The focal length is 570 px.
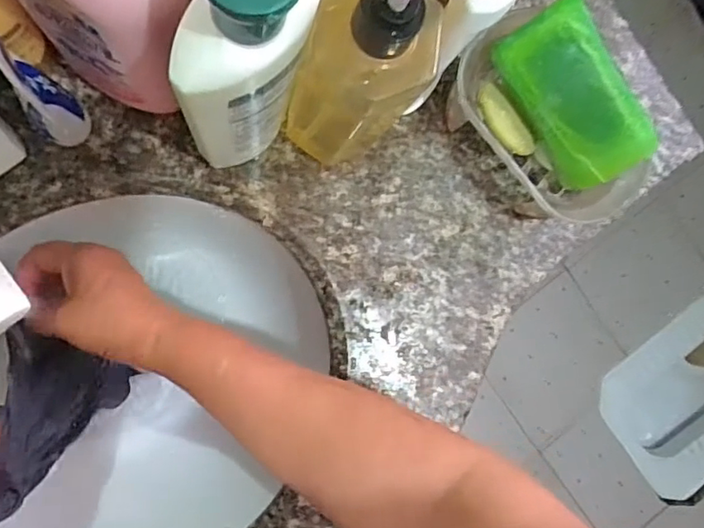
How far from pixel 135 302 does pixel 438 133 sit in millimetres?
254

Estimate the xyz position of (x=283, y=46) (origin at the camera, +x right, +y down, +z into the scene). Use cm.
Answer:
(-2.9, -9.3, 24.8)

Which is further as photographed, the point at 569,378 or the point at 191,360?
the point at 569,378

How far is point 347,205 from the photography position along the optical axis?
16.99 inches

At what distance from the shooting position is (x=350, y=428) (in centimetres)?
31.5

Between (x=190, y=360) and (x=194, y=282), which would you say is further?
(x=194, y=282)

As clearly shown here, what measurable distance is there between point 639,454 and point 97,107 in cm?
136.8

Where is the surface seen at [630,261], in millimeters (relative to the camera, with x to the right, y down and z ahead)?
(571, -4, 1209)

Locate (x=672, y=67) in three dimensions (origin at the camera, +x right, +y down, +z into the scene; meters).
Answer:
(0.697, -0.428, 1.310)

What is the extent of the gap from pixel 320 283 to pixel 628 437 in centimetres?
116.2

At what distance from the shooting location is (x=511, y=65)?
15.42 inches

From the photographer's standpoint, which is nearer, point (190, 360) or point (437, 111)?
point (190, 360)

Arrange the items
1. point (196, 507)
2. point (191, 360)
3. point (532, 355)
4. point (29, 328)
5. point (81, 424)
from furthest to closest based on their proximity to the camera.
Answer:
point (532, 355) > point (196, 507) > point (81, 424) > point (29, 328) > point (191, 360)

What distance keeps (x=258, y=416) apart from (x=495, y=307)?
0.209m

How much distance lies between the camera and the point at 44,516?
0.464m

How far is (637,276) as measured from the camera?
1.208m

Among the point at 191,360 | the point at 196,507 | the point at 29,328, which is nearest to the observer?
the point at 191,360

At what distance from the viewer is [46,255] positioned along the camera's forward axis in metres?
0.396

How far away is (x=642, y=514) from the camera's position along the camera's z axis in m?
1.261

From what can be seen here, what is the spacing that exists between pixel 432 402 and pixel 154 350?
20.9 centimetres

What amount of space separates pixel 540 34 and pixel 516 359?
0.952 m

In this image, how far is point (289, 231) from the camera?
0.423 meters

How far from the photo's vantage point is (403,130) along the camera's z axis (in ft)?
1.448
